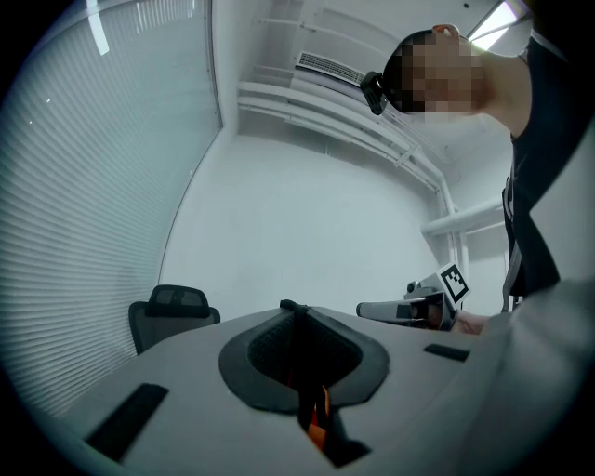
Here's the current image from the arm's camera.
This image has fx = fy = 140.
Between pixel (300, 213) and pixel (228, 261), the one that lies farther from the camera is pixel (300, 213).
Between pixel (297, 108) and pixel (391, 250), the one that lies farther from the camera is pixel (391, 250).
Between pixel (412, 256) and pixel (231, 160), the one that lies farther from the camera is pixel (412, 256).
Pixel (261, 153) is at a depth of 1.4 m.
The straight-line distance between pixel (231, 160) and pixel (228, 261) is 1.0 m.
